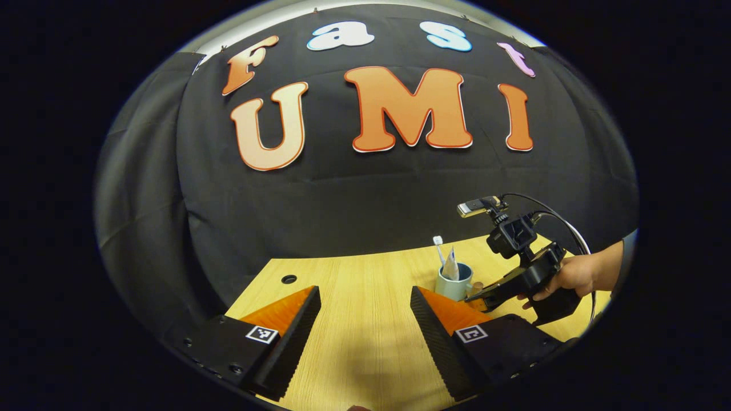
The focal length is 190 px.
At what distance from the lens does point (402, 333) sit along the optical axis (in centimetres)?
31.9

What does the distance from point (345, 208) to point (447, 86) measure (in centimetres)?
58.7

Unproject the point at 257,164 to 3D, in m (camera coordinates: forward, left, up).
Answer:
(0.542, 0.373, 0.176)

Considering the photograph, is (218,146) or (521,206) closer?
(218,146)

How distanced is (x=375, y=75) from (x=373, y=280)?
73.4 cm

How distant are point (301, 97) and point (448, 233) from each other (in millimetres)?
759

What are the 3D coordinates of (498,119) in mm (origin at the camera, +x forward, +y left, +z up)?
(452, -486, 370)

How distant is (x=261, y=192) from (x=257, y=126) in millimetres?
271

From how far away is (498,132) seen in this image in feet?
1.56

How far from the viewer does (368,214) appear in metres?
0.62

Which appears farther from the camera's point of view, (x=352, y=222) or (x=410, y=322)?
(x=352, y=222)

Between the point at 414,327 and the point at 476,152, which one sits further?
the point at 476,152

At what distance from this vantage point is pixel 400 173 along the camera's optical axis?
55.7 cm

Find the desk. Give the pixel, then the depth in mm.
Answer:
(365, 319), 378 mm

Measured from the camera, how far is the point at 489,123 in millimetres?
464

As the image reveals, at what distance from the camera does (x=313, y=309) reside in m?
0.12

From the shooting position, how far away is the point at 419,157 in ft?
1.75

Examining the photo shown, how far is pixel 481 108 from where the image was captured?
442 millimetres

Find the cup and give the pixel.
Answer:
[452,282]
